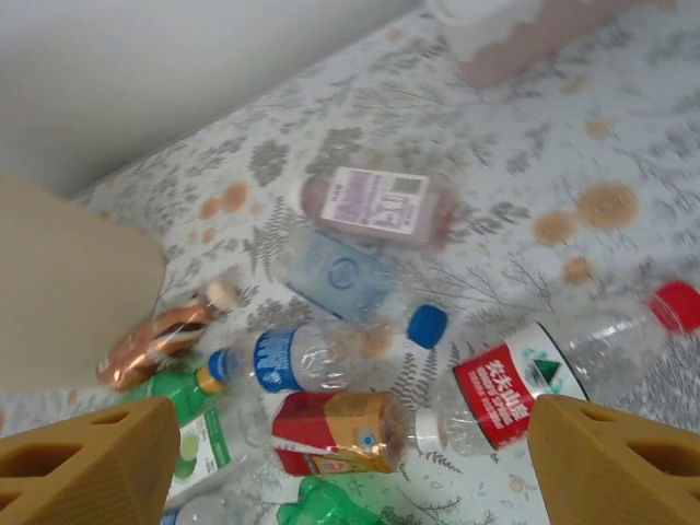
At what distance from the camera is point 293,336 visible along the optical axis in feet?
1.18

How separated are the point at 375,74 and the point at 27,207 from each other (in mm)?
371

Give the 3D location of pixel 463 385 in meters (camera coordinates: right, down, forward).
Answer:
(0.072, 0.079, 0.275)

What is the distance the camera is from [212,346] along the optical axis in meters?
0.47

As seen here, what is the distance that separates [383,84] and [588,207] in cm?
24.5

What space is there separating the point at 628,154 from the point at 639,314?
0.12 m

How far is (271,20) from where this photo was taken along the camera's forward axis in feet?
1.63

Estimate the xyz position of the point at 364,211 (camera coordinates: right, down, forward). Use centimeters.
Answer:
(1.2, -4.4, 37.8)

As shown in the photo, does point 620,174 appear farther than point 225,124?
No

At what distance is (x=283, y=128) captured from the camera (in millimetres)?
511

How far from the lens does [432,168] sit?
0.40 m

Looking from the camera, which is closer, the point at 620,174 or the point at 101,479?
the point at 101,479

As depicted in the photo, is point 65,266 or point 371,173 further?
point 65,266

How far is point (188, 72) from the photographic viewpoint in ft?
1.80

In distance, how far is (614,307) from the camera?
0.31 meters

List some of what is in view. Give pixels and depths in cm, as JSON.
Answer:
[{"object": "plastic bottles", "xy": [306, 357], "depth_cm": 34.6}]

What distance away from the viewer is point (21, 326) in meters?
0.41

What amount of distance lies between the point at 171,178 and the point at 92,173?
22.8cm
